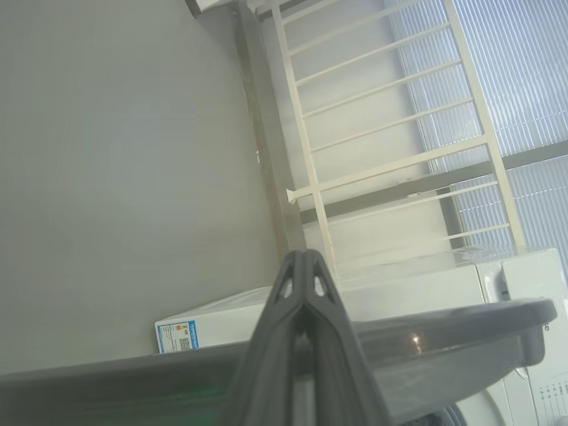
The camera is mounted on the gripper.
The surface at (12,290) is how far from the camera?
roughly 18.1 inches
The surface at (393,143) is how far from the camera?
roughly 43.1 inches
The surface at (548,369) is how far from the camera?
roughly 14.5 inches
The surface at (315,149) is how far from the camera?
roughly 48.2 inches
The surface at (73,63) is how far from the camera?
roughly 25.3 inches
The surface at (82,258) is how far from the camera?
roughly 22.4 inches
